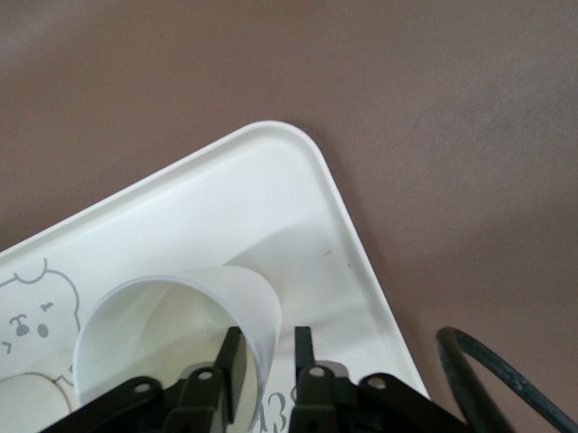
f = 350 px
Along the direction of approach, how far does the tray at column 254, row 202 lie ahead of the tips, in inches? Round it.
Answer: 2 inches in the pointing direction.
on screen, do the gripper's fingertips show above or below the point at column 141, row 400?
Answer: The gripper's fingertips appear above the point at column 141, row 400 in the image.
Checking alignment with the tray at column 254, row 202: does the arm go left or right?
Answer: Pretty sure it's left.
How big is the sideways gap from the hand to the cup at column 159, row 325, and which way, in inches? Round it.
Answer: Roughly 2 inches left.
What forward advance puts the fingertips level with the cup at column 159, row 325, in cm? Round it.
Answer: 2 centimeters more.
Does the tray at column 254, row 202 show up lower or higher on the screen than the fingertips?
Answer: The tray at column 254, row 202 is higher in the picture.
